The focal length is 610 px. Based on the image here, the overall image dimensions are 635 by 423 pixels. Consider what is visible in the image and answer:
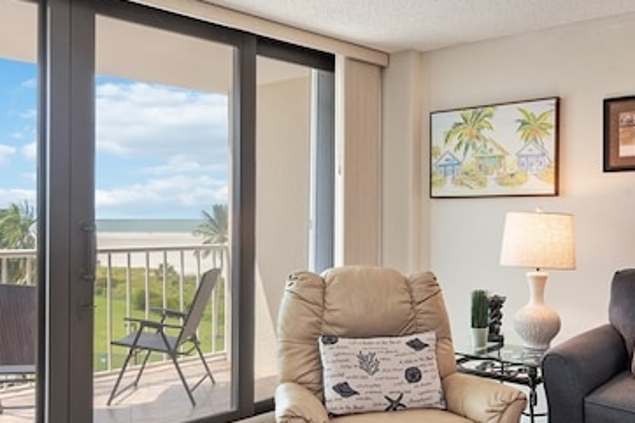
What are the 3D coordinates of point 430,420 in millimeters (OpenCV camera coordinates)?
(441, 809, 2345)

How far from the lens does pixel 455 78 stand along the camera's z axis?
162 inches

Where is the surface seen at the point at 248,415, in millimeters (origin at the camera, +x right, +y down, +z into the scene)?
(-398, 1199, 3681)

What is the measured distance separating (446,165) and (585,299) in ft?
4.11

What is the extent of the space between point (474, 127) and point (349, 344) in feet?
6.48

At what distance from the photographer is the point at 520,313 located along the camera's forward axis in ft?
10.3

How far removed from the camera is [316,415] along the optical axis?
85.2 inches

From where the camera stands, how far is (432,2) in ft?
10.7

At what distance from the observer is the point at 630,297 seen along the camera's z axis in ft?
9.72

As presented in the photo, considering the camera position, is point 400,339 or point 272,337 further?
point 272,337

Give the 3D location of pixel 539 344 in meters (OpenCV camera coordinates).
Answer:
(1.15, 0.69, 3.09)

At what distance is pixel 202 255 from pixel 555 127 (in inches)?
90.3

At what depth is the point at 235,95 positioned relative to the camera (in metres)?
3.68

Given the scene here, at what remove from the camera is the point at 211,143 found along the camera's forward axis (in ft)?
12.1

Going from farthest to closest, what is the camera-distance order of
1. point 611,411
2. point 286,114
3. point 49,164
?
point 286,114, point 49,164, point 611,411

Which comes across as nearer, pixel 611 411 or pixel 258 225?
pixel 611 411

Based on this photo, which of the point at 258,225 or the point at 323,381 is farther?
the point at 258,225

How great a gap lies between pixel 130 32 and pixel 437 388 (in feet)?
7.93

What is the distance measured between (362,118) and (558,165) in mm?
1364

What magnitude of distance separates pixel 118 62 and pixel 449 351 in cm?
225

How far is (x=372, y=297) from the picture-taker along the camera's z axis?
273cm

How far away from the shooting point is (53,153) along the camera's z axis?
2.98 m

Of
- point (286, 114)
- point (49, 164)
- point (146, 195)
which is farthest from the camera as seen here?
point (286, 114)
